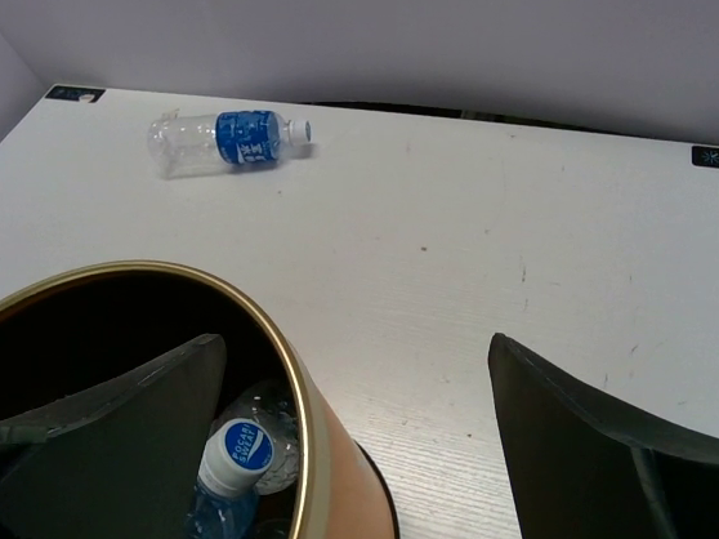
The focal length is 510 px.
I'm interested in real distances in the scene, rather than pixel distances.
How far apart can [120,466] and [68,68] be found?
37.41 inches

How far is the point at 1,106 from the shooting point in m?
0.85

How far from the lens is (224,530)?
24.4 centimetres

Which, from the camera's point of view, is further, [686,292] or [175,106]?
[175,106]

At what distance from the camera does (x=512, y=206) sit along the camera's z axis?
57.8 centimetres

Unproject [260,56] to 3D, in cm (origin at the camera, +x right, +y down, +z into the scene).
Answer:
(-13.9, -30.1, 73.0)

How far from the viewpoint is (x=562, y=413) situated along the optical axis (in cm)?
9.4

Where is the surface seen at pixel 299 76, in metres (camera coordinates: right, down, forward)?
(-0.086, -0.276, 0.739)

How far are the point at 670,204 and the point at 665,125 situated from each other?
0.12m

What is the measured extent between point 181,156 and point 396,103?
313 mm

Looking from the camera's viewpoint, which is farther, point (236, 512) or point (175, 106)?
point (175, 106)

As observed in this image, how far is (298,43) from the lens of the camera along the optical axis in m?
0.69

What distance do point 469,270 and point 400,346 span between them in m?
0.12

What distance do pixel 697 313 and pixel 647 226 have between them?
11.1 centimetres

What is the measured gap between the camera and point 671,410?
1.388ft

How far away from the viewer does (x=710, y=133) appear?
0.58m

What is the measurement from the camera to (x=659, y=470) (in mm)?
63

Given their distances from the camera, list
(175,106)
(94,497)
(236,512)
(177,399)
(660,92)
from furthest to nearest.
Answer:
(175,106) → (660,92) → (236,512) → (177,399) → (94,497)

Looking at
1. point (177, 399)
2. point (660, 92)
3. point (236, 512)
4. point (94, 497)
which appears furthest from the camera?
point (660, 92)

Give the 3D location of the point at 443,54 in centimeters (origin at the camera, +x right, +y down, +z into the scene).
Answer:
(10.6, -26.8, 63.9)

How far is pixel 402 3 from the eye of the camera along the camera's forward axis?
60.3 cm

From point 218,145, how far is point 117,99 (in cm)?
29.8

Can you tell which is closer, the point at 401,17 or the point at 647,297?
the point at 647,297
